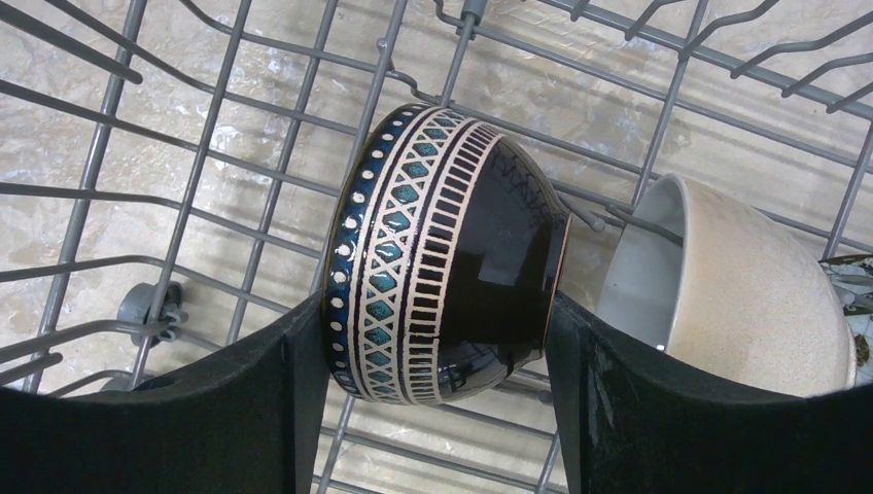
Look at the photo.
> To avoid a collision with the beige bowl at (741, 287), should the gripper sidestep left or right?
left
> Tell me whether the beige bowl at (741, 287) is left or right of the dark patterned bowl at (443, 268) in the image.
right
